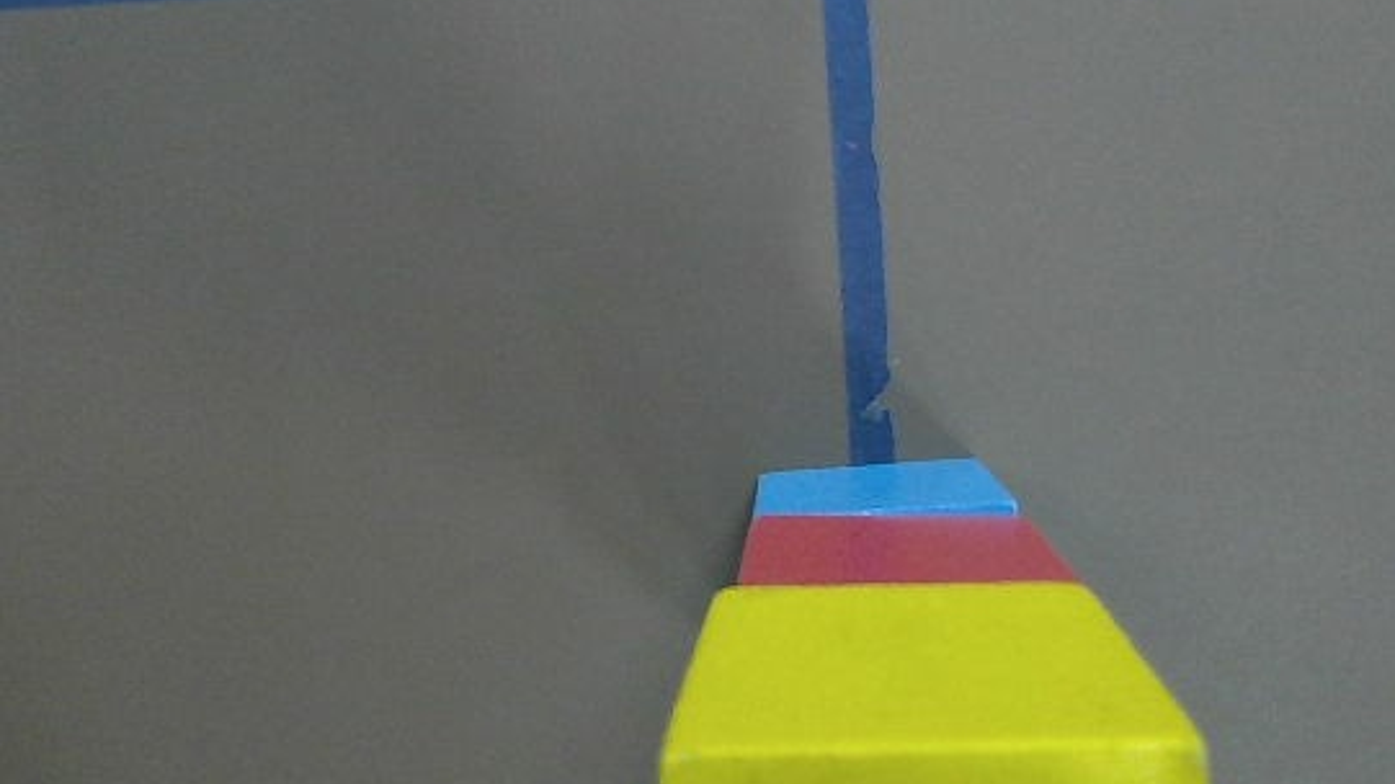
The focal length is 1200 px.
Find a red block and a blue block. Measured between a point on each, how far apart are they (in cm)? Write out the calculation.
Red block: at (792, 550), depth ≈ 19.9 cm
Blue block: at (942, 486), depth ≈ 23.7 cm
Offset in the image plane ≈ 2.9 cm
Depth offset = 23.7 − 19.9 = 3.8 cm
Straight-line distance = √(offset in the image plane² + depth offset²) = √(2.9² + 3.8²) = 4.8 cm
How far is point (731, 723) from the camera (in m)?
0.120
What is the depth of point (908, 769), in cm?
11.5
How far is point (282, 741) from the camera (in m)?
0.263
